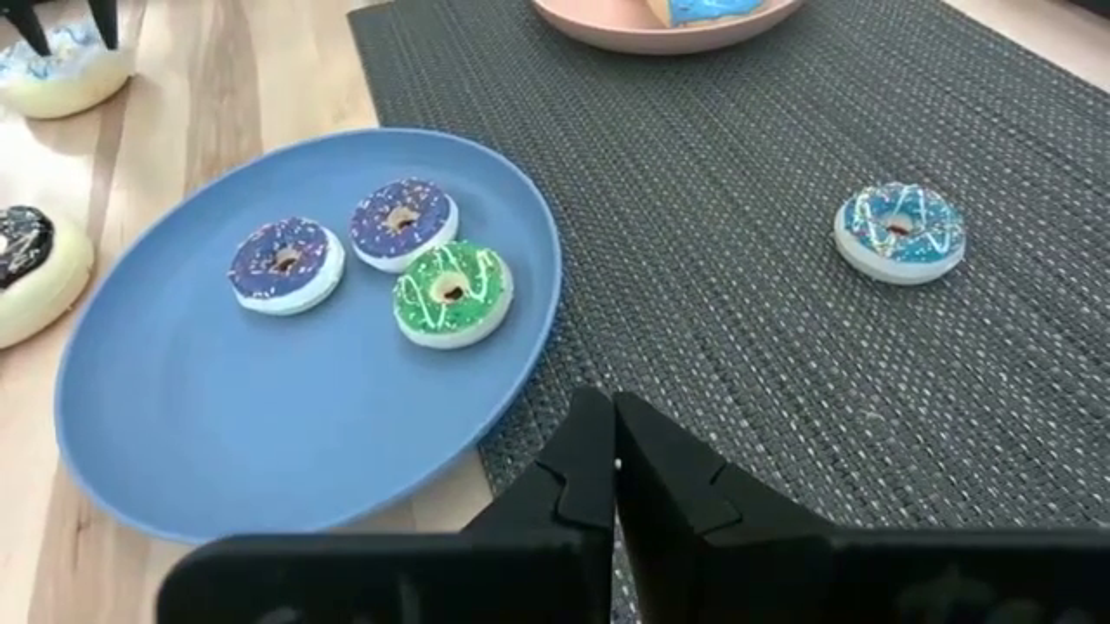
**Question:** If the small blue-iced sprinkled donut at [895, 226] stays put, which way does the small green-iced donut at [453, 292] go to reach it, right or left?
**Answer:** right

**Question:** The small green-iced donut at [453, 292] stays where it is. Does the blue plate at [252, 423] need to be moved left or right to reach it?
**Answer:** right

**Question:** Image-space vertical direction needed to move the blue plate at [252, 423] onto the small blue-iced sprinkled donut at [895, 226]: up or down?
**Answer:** up

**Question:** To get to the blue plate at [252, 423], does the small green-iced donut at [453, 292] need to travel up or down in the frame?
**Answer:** down

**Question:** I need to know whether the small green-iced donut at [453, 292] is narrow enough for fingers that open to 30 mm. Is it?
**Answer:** no

